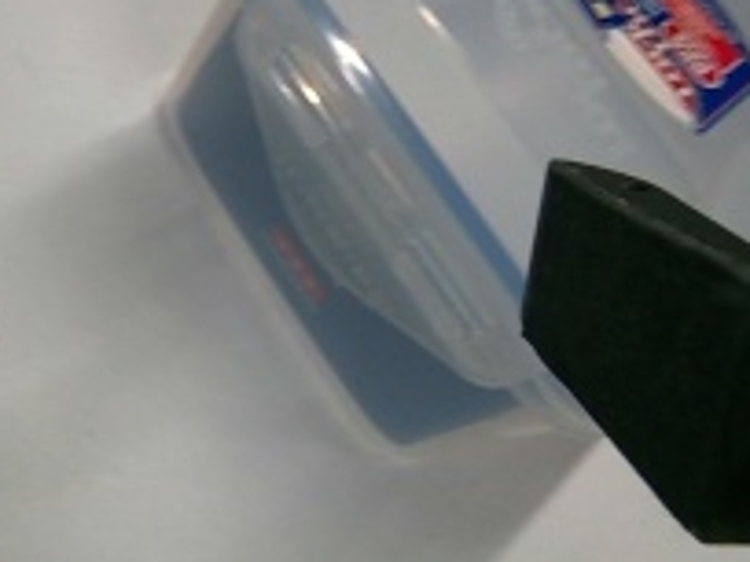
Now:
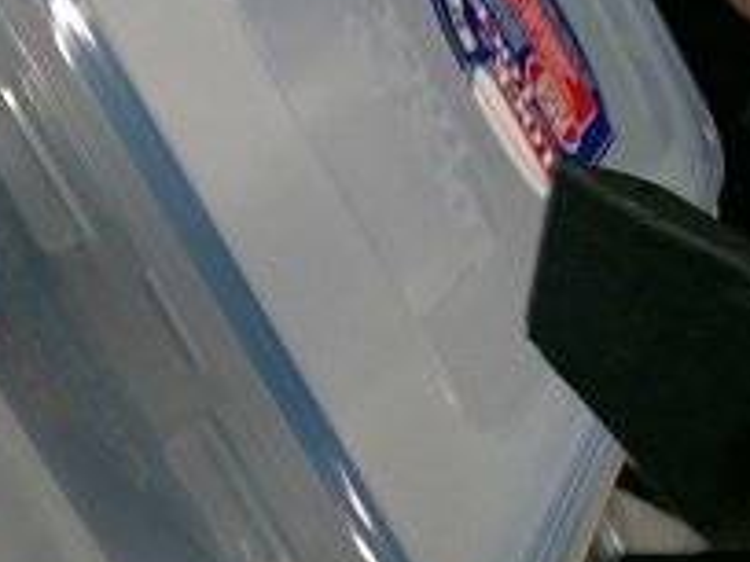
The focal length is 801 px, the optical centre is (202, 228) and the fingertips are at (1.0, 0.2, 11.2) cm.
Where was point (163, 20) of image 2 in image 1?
[379, 8]
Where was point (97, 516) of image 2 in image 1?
[355, 381]
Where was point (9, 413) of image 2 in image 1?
[282, 301]
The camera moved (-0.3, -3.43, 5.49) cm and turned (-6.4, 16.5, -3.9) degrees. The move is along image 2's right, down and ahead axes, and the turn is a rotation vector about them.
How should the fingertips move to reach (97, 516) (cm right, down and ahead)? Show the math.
Match in image 1: (355, 381)
Lens distortion: small
Corrected for the turn = (355, 381) rotated by (6.4, -16.5, 3.9) degrees = (114, 290)
Disparity in y = 290 - 516 = -226 px
Pixels from centre = 290 - 228 = 62 px
Depth = (focal length * move down - pixels from centre * move ahead) / disparity = (801 * (-3.43) - 62 * 5.49) / (-226) = (-2747.43 - 340.38) / (-226) = -3087.81 / (-226) = 13.7 cm
Right of the camera = (x - centre x) * depth / focal length = (97 - 202) * 13.7 / 801 = -1.8 cm
Down from the camera = (y - centre y) * depth / focal length = (516 - 228) * 13.7 / 801 = 4.9 cm
Offset = (right, down, depth) - fingertips = (-1.8, 4.9, 13.7) - (1.0, 0.2, 11.2) = (-2.8, 4.7, 2.5) cm
Would closing now pinch that exact spot? no
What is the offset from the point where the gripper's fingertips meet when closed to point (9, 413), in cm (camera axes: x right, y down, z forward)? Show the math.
Match in image 1: (282, 301)
Lens distortion: small
Corrected for the turn = (282, 301) rotated by (6.4, -16.5, 3.9) degrees = (47, 209)
Disparity in y = 209 - 413 = -204 px
Pixels from centre = 209 - 228 = -19 px
Depth = (focal length * move down - pixels from centre * move ahead) / disparity = (801 * (-3.43) - (-19) * 5.49) / (-204) = (-2747.43 - (-104.31)) / (-204) = -2643.12 / (-204) = 13.0 cm
Right of the camera = (x - centre x) * depth / focal length = (9 - 202) * 13.0 / 801 = -3.1 cm
Down from the camera = (y - centre y) * depth / focal length = (413 - 228) * 13.0 / 801 = 3.0 cm
Offset = (right, down, depth) - fingertips = (-3.1, 3.0, 13.0) - (1.0, 0.2, 11.2) = (-4.1, 2.8, 1.8) cm
Would closing now pinch that exact spot? no
